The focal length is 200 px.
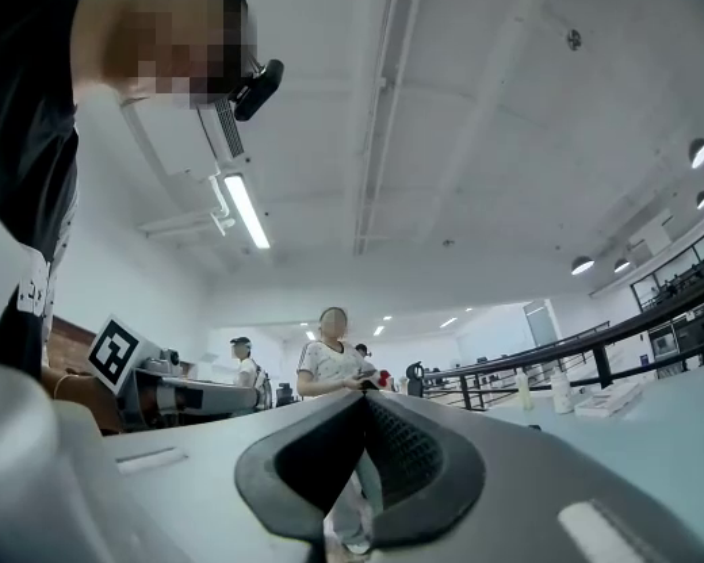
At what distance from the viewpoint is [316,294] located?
12.569ft

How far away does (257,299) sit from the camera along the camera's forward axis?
147.39 inches

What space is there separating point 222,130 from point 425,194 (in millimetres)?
2863

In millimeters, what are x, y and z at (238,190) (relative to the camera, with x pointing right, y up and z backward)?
(-1169, 942, -1897)

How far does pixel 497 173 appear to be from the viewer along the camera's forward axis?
261.7 centimetres

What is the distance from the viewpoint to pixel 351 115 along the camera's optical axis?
1863 millimetres

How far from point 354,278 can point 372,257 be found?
575 mm

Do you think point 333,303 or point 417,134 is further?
point 333,303

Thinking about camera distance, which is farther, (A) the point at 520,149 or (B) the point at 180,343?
(B) the point at 180,343

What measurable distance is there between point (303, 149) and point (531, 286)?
5.60 meters

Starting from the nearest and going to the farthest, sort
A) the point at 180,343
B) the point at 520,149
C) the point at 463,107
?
the point at 463,107 < the point at 520,149 < the point at 180,343

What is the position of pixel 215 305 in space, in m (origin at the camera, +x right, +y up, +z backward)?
(-2.684, -0.447, -3.660)

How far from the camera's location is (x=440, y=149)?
7.790 feet

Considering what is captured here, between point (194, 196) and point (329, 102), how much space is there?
7.096 ft

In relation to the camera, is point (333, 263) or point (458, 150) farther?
point (333, 263)

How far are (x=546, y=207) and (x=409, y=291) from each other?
335.8 centimetres

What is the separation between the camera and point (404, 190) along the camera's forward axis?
118.14 inches

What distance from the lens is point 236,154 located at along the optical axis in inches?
59.72

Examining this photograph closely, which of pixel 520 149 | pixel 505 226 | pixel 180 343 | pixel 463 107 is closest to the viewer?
pixel 463 107

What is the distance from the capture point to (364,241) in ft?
12.50

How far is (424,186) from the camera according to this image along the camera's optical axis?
9.635ft

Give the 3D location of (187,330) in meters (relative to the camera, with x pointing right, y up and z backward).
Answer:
(-2.851, -0.824, -2.993)

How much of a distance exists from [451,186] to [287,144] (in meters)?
2.44
